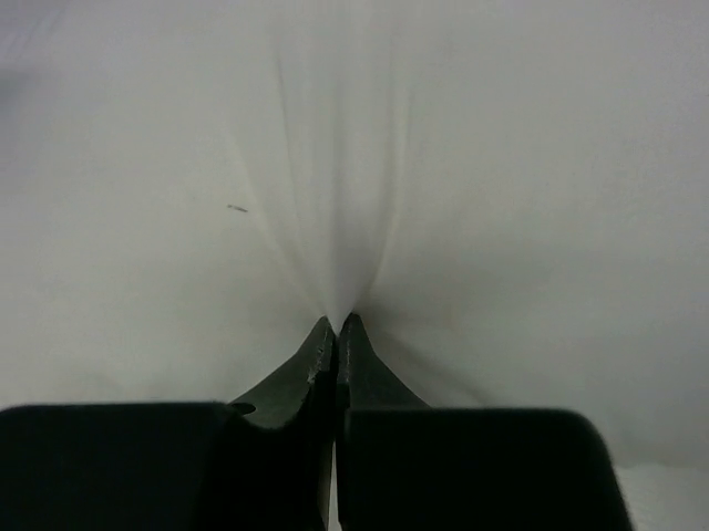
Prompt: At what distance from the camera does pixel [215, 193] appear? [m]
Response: Estimated at 0.184m.

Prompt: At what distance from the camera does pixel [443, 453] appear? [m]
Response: Estimated at 0.031m.

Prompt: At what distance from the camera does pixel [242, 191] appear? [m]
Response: Estimated at 0.182m.

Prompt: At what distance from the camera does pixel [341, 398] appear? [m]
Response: Estimated at 0.082m.

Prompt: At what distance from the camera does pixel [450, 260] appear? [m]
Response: Estimated at 0.158m.

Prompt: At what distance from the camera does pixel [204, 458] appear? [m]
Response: Estimated at 0.031m.

